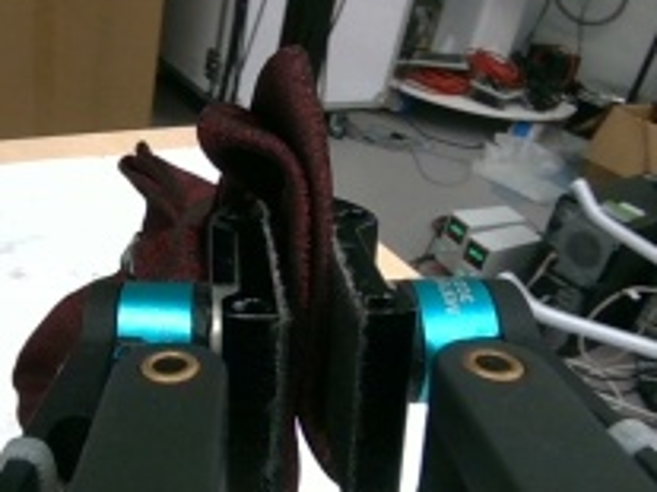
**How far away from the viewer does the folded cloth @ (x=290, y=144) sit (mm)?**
approximately 107 millimeters

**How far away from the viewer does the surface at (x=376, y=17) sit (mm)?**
approximately 2606 millimeters

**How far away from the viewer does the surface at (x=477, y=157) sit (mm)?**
approximately 2823 millimeters

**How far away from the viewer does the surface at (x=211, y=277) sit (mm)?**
approximately 97 millimeters

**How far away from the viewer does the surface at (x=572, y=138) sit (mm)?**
approximately 3261 millimeters

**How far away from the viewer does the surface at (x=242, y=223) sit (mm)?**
approximately 104 millimeters

